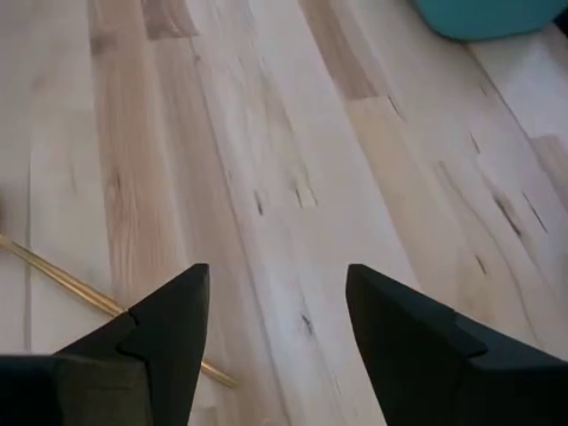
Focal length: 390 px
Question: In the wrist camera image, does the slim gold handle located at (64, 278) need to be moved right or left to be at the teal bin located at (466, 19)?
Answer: right

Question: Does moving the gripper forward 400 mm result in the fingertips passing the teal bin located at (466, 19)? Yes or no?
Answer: yes

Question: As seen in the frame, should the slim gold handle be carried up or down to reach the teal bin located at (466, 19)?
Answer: up

